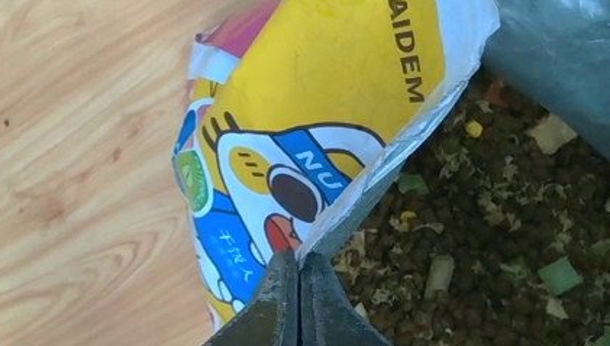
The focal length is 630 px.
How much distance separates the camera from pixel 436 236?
1.227 feet

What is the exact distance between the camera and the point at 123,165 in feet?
1.50

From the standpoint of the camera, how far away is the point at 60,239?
473 millimetres

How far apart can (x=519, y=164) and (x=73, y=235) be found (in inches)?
12.67

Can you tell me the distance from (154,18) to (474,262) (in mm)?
275

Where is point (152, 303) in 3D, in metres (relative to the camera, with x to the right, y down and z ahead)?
(-0.113, 0.097, 0.462)

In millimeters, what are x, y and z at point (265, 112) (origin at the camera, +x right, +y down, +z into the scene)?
(-12, -18, 185)

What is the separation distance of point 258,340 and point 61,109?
0.42 metres

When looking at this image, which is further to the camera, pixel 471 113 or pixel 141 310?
pixel 141 310

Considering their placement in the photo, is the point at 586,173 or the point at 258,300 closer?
the point at 258,300

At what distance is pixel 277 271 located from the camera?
0.414 feet

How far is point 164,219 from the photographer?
0.46 m

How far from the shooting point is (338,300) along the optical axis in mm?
110

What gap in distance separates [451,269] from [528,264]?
1.73 inches

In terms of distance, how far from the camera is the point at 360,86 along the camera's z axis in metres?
0.17

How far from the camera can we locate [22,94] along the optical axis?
471 millimetres

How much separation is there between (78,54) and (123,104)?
0.05 metres

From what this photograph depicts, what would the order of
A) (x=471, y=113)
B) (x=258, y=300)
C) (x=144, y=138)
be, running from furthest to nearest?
(x=144, y=138) → (x=471, y=113) → (x=258, y=300)

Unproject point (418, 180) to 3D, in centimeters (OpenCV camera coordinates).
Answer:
(6.7, 0.4, 37.4)

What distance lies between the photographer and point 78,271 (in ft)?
1.55

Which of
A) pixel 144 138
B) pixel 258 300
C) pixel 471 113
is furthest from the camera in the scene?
pixel 144 138
